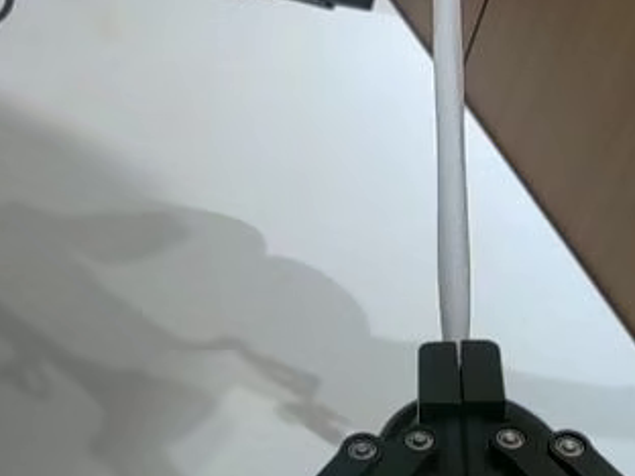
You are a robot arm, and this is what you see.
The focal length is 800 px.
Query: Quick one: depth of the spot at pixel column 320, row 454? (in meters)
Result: It's about 0.421 m away.
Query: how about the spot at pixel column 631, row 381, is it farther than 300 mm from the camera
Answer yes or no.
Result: yes
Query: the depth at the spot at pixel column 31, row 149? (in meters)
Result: The spot at pixel column 31, row 149 sits about 0.549 m away.
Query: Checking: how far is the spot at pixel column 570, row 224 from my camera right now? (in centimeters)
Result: Roughly 58.9 cm from the viewpoint.
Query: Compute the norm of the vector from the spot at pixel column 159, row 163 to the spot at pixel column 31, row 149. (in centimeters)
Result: Looks like 8.2 cm.
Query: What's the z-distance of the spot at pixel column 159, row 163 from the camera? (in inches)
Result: 22.2 in from the camera.
